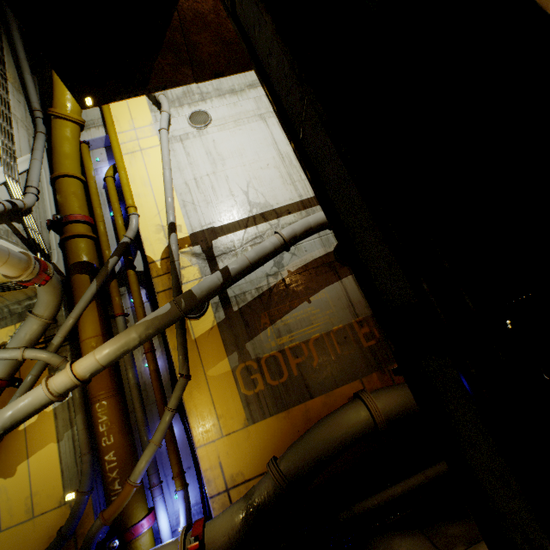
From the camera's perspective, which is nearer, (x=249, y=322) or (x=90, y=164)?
(x=249, y=322)

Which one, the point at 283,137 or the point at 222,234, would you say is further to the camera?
the point at 283,137

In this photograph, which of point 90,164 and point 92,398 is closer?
point 92,398

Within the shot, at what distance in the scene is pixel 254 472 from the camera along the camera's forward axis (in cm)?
640

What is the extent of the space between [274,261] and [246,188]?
2656 millimetres

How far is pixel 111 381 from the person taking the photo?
6.77m

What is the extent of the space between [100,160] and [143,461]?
366 inches

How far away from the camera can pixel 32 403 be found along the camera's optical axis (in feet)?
18.5

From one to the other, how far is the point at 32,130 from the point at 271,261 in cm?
879

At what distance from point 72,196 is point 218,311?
5716 millimetres

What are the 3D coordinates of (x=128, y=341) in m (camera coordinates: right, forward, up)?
(-3.24, 6.07, -1.47)

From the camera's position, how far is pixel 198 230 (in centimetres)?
830

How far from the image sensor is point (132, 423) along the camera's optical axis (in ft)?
23.1

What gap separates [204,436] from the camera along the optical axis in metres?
6.60

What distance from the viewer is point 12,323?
287 inches

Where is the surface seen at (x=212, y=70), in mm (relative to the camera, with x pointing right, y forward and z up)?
(-1119, 4938, 3665)

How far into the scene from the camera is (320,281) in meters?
7.91

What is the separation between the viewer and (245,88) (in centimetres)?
1017

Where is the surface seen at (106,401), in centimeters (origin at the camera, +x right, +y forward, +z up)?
(-400, 655, -302)

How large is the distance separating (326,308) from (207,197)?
16.4ft

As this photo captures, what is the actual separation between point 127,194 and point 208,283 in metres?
4.12
